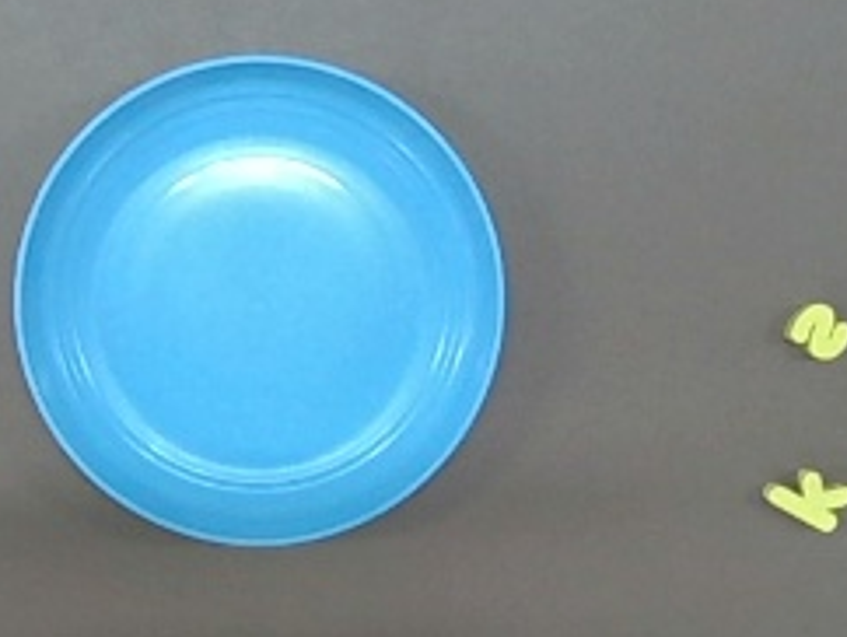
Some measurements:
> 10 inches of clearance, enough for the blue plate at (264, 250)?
yes
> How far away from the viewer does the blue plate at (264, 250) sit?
Around 56 centimetres.
